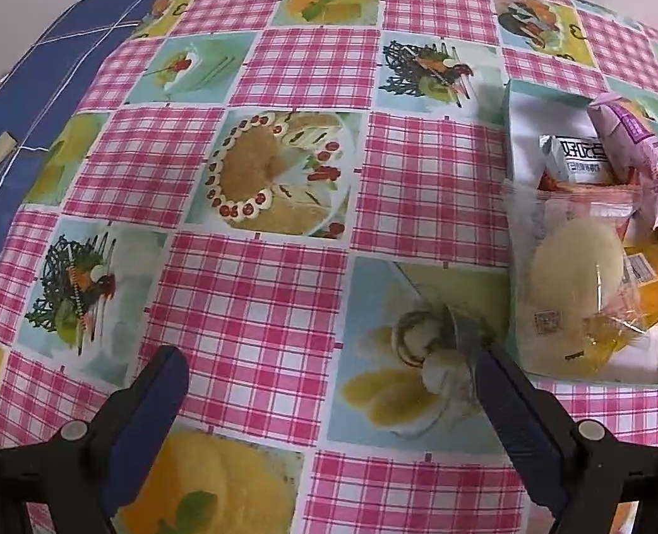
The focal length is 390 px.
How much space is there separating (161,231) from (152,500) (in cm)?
18.6

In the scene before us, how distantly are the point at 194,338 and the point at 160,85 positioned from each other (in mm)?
260

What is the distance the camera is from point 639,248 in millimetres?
196

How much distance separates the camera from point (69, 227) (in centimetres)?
27.1

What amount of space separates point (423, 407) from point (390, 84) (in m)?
0.255

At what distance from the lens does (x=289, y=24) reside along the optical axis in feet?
1.155

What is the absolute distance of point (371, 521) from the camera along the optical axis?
0.179 m

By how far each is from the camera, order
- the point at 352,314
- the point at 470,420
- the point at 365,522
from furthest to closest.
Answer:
the point at 352,314 > the point at 470,420 > the point at 365,522

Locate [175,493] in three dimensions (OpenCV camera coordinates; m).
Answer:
(-0.091, 0.136, 0.190)

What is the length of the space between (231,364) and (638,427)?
272 millimetres

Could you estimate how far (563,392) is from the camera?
0.199 metres

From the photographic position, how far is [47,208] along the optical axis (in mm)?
280

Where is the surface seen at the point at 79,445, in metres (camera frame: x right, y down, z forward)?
(-0.054, 0.040, 0.065)

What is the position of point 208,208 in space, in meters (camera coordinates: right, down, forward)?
(-0.086, -0.041, 0.266)

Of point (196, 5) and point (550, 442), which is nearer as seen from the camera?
point (550, 442)

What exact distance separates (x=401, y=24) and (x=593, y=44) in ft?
0.786

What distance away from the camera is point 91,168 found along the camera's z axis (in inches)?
11.63

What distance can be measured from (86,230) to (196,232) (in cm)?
10.3

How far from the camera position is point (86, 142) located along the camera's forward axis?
12.18 inches

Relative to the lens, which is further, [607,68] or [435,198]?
[607,68]

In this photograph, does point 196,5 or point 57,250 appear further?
point 196,5

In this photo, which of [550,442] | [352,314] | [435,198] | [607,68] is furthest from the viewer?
[607,68]

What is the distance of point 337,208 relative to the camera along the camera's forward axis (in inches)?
10.20
